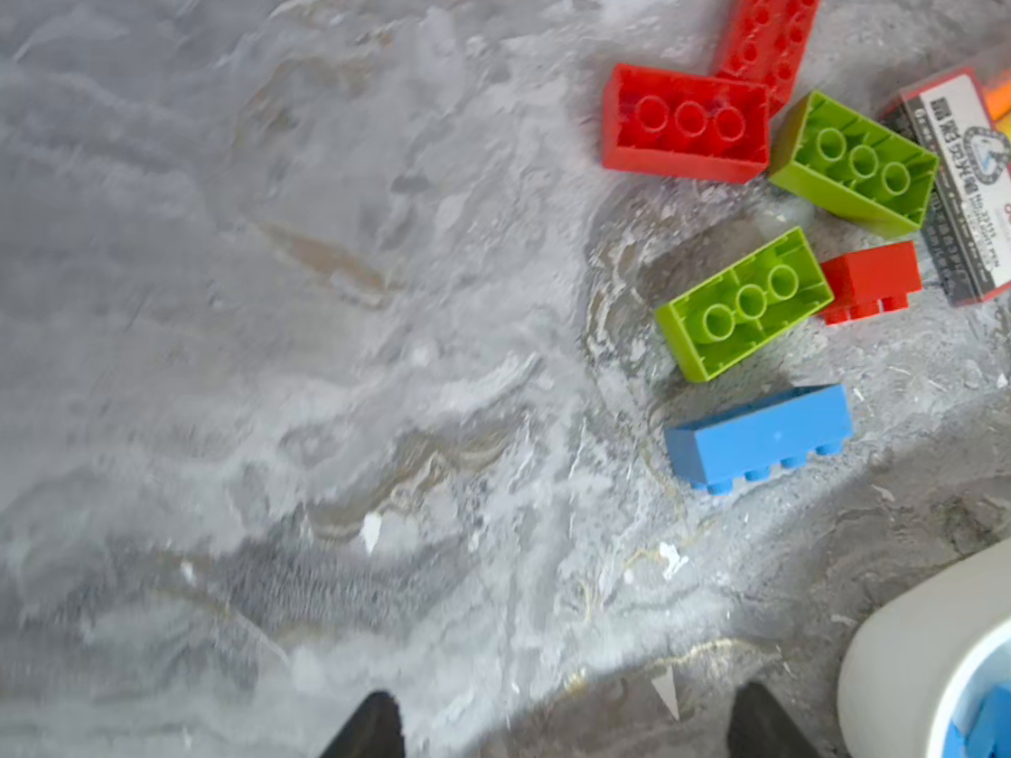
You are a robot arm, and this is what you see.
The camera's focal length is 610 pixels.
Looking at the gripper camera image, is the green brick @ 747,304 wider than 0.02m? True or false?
true
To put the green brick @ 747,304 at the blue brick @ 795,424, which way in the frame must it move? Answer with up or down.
down
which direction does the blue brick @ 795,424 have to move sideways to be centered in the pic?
left
